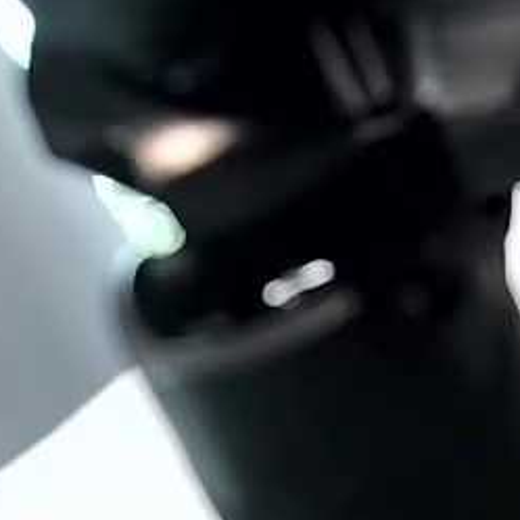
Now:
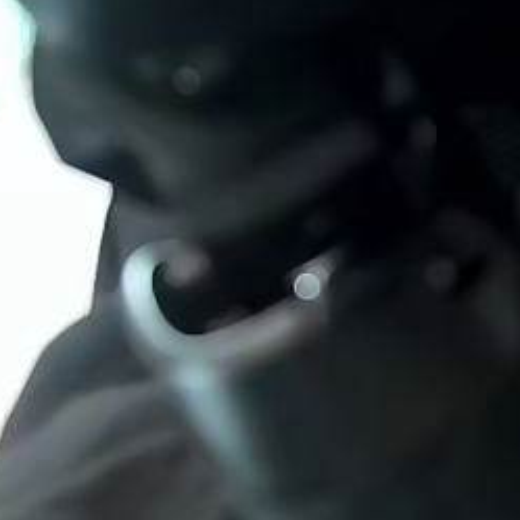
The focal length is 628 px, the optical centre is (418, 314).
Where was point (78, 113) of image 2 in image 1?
on the gripper
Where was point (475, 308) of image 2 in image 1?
moved
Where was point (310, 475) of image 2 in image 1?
moved
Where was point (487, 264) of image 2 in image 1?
moved
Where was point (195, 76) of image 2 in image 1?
on the gripper
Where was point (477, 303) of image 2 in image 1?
moved
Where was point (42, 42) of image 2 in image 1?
on the gripper
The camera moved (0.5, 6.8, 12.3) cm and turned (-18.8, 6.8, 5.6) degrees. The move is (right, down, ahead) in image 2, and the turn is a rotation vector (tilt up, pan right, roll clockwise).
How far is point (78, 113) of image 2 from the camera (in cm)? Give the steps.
Same point in image 1: it moves with the camera, so can't triangulate
Depth by eye: about 6.6 cm
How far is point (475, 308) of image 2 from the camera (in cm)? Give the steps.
Same point in image 1: it moved, so can't triangulate
Depth by eye: about 7.0 cm
